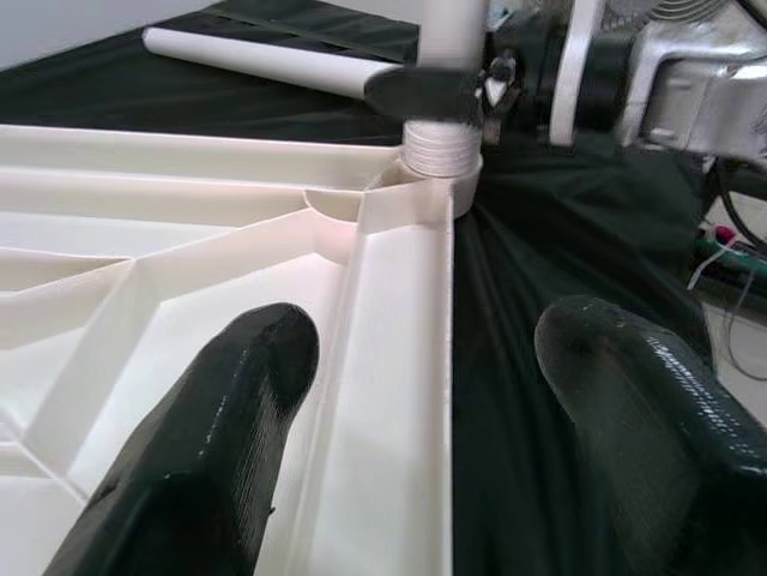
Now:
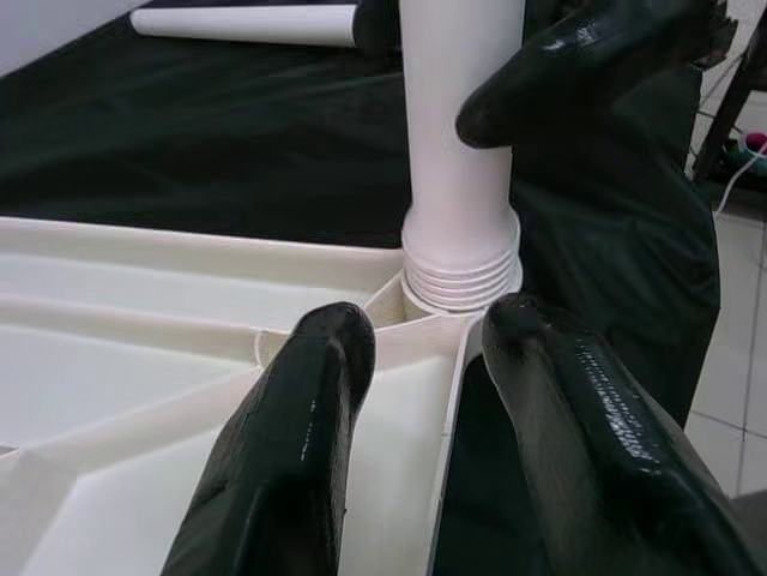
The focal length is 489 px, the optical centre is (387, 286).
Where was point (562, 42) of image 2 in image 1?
moved
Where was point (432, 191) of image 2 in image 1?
moved
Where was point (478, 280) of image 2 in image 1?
hidden
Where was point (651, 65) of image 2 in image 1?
moved
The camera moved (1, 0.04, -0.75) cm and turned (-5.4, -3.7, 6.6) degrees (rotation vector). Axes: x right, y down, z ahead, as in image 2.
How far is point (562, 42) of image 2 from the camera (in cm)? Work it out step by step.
Match in image 1: it moved, so can't triangulate
Depth: about 11.9 cm
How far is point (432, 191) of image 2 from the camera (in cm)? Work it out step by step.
Match in image 1: it moved, so can't triangulate
Depth: about 16.1 cm
